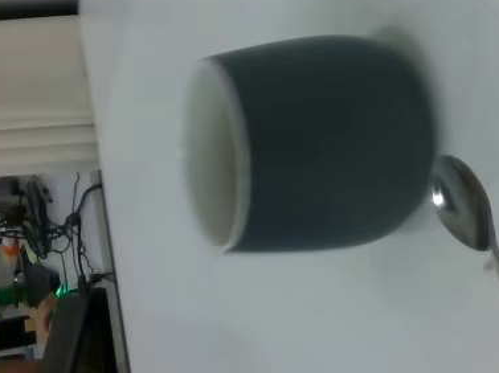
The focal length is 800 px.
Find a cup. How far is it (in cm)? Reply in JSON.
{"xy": [310, 130], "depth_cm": 30.5}
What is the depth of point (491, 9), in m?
0.300
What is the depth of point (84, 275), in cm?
144.0
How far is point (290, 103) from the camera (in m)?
0.304
